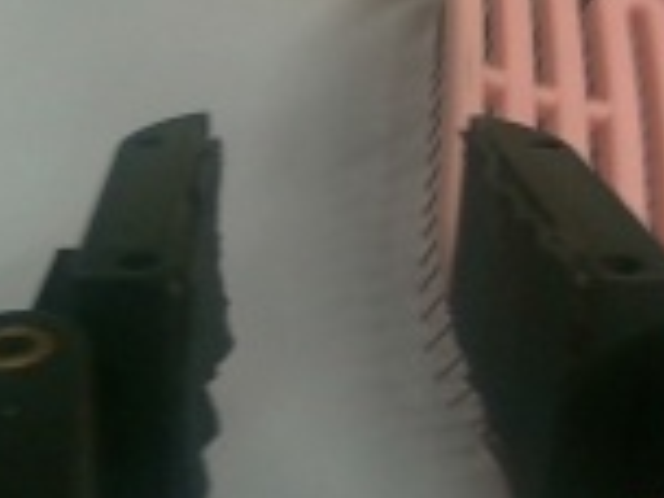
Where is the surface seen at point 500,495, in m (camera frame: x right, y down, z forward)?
(0.027, 0.040, 0.161)

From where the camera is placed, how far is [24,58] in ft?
0.599

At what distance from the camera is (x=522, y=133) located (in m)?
0.102

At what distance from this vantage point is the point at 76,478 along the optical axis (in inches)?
2.38

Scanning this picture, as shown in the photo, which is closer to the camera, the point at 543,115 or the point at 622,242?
the point at 622,242

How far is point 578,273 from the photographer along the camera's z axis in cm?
7.9

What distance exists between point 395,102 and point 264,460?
0.076 metres

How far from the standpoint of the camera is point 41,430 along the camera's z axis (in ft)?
0.210

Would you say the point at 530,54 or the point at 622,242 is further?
the point at 530,54

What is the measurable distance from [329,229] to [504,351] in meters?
0.086

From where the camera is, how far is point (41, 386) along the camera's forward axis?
0.068 meters

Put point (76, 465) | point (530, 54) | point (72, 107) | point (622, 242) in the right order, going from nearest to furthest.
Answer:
point (76, 465)
point (622, 242)
point (530, 54)
point (72, 107)

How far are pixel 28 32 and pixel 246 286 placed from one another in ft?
0.231

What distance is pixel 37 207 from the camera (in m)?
0.170

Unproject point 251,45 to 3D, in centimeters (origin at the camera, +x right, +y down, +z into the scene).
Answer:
(-1.7, -4.2, 19.2)

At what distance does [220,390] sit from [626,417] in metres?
0.091

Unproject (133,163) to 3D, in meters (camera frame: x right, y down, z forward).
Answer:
(-0.021, -0.009, 0.097)

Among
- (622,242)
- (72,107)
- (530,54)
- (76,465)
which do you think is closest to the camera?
(76,465)

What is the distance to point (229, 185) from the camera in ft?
0.581

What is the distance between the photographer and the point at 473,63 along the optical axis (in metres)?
0.152

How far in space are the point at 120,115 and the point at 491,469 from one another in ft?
0.305

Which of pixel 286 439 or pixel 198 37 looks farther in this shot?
pixel 198 37
